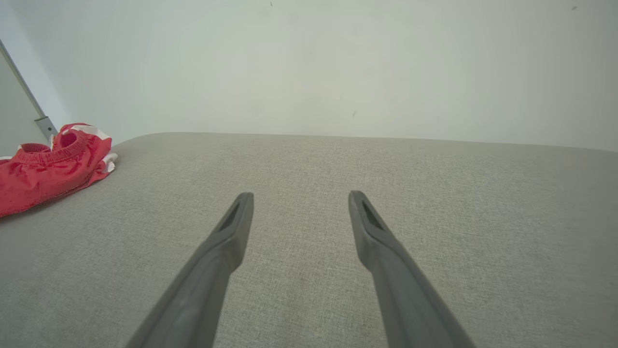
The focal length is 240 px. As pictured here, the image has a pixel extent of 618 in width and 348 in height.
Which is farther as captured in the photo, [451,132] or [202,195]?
[451,132]

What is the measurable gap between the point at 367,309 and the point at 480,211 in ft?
0.525

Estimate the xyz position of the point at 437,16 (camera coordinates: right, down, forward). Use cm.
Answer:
(25.0, -34.0, 44.0)

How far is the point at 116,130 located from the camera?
877 mm

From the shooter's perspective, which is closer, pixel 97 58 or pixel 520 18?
pixel 520 18

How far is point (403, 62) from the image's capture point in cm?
49.8

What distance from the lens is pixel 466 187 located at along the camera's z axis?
268 mm

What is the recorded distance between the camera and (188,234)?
251 millimetres

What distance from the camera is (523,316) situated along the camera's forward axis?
6.17 inches

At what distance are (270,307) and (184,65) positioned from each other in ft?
2.381

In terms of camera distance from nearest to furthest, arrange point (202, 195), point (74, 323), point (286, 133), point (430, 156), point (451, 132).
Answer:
point (74, 323)
point (202, 195)
point (430, 156)
point (451, 132)
point (286, 133)

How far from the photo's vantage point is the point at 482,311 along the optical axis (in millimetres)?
163

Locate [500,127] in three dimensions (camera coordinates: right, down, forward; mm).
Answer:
(423, -143, 504)

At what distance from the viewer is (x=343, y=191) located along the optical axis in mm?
283

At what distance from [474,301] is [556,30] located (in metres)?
0.549

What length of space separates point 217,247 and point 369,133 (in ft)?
1.898

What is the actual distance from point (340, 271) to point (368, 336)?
5.2 cm

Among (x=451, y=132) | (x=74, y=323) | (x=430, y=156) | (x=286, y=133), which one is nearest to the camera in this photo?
(x=74, y=323)

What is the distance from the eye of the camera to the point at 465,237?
0.211 m

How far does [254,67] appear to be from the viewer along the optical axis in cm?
60.1

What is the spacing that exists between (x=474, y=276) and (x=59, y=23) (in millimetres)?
1248

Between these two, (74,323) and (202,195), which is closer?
(74,323)

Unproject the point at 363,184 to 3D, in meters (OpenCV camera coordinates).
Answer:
(0.067, -0.010, 0.289)
